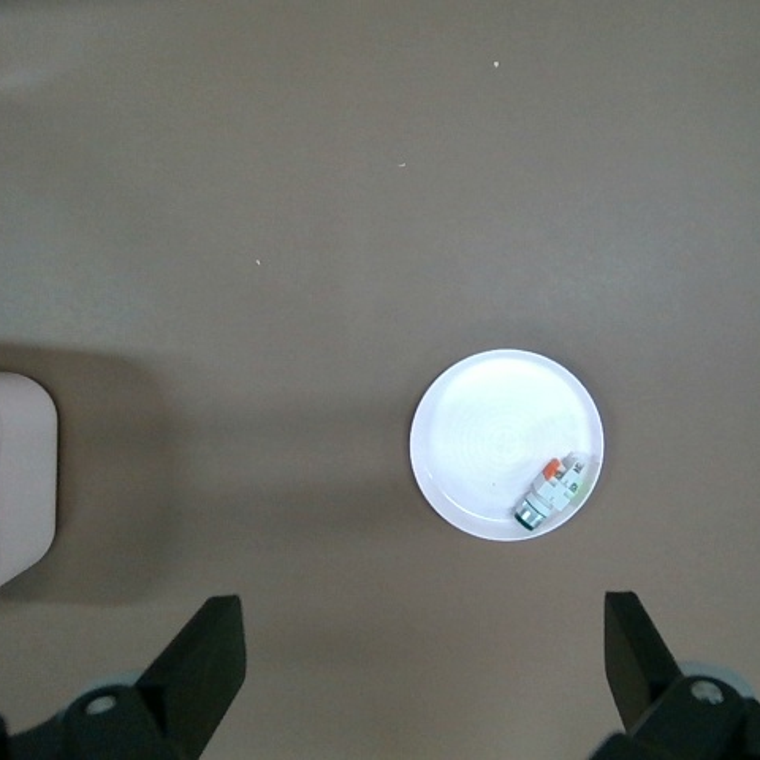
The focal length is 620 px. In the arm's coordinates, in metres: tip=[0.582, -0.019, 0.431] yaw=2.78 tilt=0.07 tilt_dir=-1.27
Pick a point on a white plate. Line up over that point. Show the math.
White plate: at (504, 412)
Spot straight below the gripper: (467, 414)
Error right in the image ≈ 0.037 m
Error up in the image ≈ 0.002 m
Image right, in the arm's axes = (cos(yaw), sin(yaw)) = (cos(2.78), sin(2.78)) = (-0.935, 0.354)
Image up, in the arm's axes = (-sin(yaw), cos(yaw)) = (-0.354, -0.935)
Move = error right * image right + error up * image up = 0.037 * (-0.935, 0.354) + 0.002 * (-0.354, -0.935) = (-0.035, 0.011) m
Target = tip + move = (0.582, -0.019) + (-0.035, 0.011) = (0.547, -0.008) m
Distance to move = sqrt((-0.035)^2 + 0.011^2) = 0.037 m
Lined up to begin with (within 0.02 m)? 0.037 >= 0.02, so no
